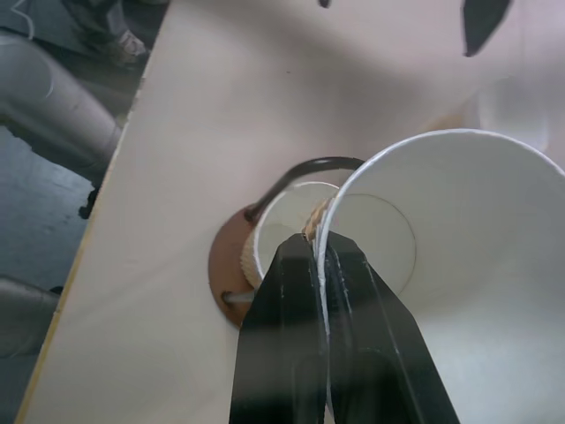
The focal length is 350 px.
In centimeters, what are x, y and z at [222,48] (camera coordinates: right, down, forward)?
(-4.8, -14.4, 30.4)

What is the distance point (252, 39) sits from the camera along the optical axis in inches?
12.45

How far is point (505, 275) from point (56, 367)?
0.26 meters

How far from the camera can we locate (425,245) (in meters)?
0.14

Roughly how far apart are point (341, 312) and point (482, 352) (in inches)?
3.16

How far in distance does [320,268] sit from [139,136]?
231 millimetres

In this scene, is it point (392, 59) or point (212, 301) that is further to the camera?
point (392, 59)

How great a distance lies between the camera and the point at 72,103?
1.264 ft

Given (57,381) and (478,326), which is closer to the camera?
(478,326)

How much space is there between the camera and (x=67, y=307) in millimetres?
230

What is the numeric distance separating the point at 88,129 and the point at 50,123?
0.163 ft

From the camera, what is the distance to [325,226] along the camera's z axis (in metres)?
0.08

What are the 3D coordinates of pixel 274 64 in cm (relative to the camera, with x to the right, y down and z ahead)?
(-0.3, -13.6, 31.9)

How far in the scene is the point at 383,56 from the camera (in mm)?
361

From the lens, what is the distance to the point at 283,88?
317 millimetres

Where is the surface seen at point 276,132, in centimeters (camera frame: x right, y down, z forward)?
(-0.1, -6.9, 30.4)

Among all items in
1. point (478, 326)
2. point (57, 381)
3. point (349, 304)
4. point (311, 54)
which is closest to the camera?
point (349, 304)

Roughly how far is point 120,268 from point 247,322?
208 mm

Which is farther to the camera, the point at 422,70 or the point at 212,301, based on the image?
the point at 422,70

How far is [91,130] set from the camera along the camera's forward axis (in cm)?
42.6

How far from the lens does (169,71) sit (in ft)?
0.92

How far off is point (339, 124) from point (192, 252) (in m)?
0.18

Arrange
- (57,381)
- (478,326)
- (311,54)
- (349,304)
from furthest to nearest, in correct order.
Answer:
(311,54) → (57,381) → (478,326) → (349,304)
